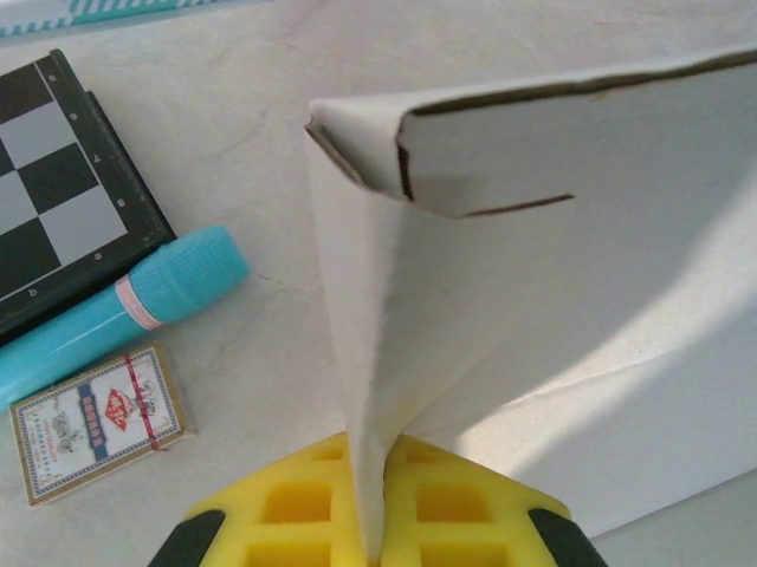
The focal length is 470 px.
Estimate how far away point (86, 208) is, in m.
0.281
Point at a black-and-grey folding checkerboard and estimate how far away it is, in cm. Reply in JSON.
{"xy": [83, 219], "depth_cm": 27.9}
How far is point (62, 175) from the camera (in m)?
0.290
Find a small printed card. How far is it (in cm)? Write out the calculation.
Pixel: (83, 428)
Edges: (74, 378), (114, 468)
Size in the image = sqrt((114 - 74)^2 + (468 - 378)^2) = 98 px
Physical size: about 5.8 cm
Depth = focal length * physical size / size in the image = 470 * 5.8 / 98 = 27.8 cm
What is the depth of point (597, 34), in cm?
38.6
